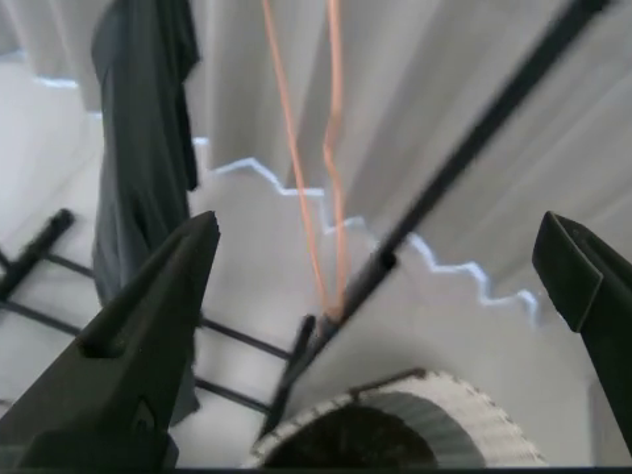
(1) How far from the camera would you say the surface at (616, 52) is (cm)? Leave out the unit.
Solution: 73
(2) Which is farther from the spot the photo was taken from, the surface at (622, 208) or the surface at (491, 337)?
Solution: surface at (491, 337)
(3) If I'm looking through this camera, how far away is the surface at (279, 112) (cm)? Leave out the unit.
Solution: 115
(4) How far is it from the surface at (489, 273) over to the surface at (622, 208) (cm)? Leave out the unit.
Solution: 46
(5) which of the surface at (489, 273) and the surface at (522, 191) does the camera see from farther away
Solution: surface at (489, 273)
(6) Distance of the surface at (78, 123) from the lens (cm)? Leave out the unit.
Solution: 133
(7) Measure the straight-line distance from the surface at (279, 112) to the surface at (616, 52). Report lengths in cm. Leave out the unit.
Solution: 77
